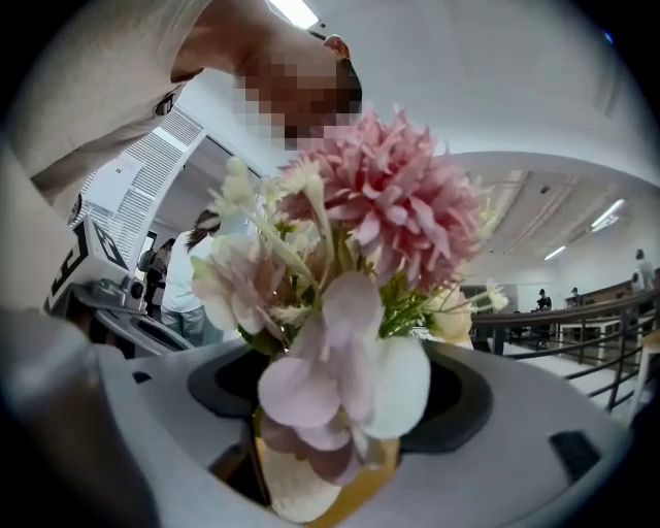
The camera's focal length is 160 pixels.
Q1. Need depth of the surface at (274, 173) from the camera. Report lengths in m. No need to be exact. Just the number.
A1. 1.7

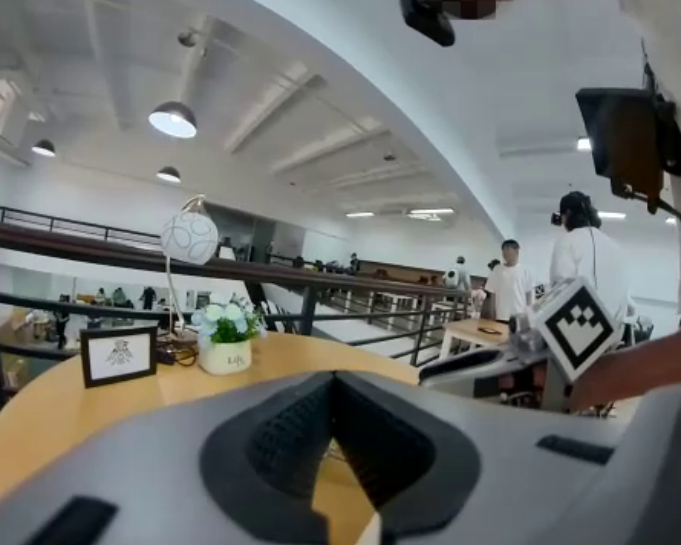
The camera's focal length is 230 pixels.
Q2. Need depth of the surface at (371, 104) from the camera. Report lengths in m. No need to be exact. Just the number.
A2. 1.2

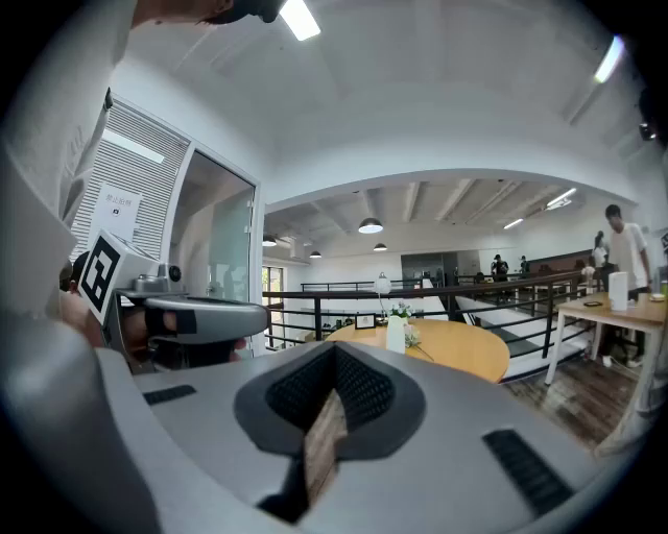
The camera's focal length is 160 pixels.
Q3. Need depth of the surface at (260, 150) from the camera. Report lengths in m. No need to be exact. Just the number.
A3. 1.7

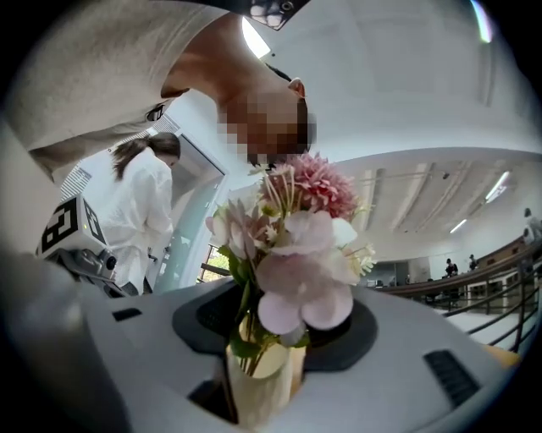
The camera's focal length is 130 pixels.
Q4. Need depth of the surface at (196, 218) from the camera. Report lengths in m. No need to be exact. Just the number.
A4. 1.6

